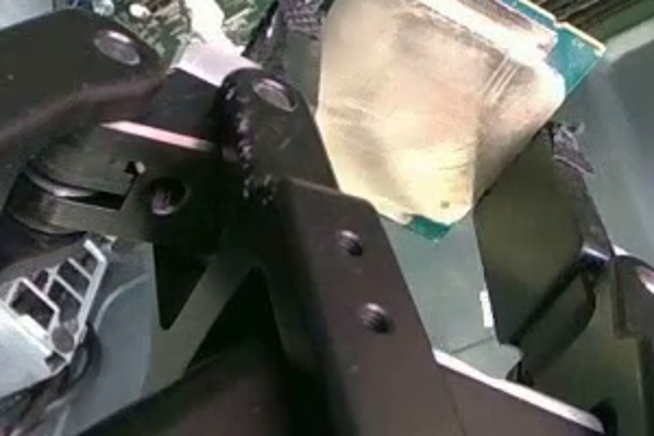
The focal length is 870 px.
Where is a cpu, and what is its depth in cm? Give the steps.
Position in the image: (432, 105)
Opposite edges: (321, 28), (522, 146)
Apparent size = √((522 − 321)² + (146 − 28)²) = 233 px
Real size ≈ 4.1 cm
Depth = focal length × real size ÷ apparent size = 870 × 4.1 ÷ 233 = 15.3 cm
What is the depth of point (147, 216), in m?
0.106
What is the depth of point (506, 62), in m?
0.141
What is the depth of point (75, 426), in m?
0.343
